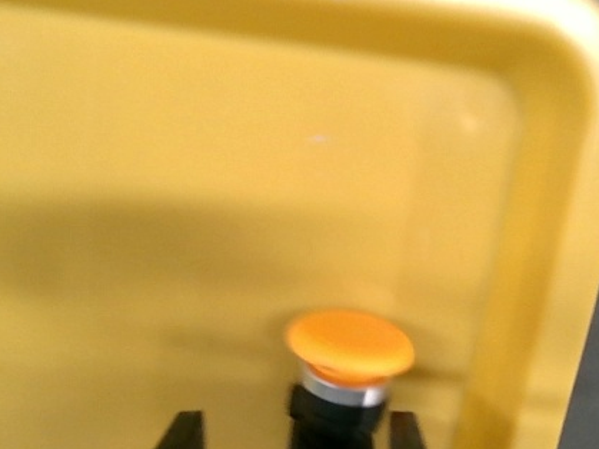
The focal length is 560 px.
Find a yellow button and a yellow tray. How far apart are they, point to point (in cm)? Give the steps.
Yellow button: at (349, 346), depth ≈ 16.3 cm
Yellow tray: at (152, 135), depth ≈ 17.7 cm
Difference in the image plane ≈ 9.0 cm
Depth difference = 17.7 - 16.3 = 1.4 cm
Total distance = sqrt(difference in the image plane^2 + depth difference^2) = sqrt(9.0^2 + 1.4^2) = 9.1 cm
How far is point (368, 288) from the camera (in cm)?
18.8
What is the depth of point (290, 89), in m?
0.17
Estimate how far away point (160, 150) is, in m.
0.18
